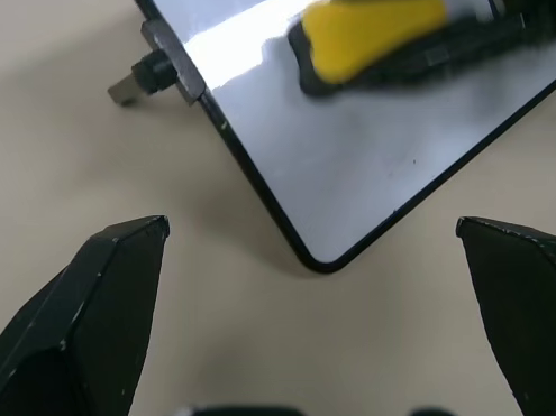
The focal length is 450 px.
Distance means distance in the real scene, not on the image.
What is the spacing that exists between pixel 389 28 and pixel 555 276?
4.11 inches

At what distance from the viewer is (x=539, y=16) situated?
0.148 metres

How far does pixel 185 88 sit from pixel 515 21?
0.380ft

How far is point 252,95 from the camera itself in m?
0.141

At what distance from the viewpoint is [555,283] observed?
2.82 inches

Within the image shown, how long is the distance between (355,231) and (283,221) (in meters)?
0.028

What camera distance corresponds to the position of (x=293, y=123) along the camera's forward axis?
14.8 cm

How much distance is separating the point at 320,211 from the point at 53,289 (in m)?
0.098

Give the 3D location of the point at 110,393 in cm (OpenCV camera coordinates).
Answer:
(-2.6, 2.9, 7.0)

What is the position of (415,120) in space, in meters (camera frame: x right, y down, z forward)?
(0.052, -0.033, 0.166)

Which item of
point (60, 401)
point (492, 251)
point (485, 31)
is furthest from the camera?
point (485, 31)

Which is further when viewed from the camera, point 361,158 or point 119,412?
point 361,158

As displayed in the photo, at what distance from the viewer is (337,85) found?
0.149 meters

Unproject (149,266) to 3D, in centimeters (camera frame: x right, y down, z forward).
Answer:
(-2.6, 1.2, 9.2)

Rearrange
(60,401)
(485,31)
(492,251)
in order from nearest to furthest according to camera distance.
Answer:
(60,401), (492,251), (485,31)

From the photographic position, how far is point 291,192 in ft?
0.481

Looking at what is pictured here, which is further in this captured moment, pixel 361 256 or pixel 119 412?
pixel 361 256

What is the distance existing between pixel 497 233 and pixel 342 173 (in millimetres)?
71

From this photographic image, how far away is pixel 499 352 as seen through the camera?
86 millimetres

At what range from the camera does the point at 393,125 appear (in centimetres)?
16.3

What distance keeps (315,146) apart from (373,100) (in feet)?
0.099

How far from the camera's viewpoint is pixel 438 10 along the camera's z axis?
0.152 m
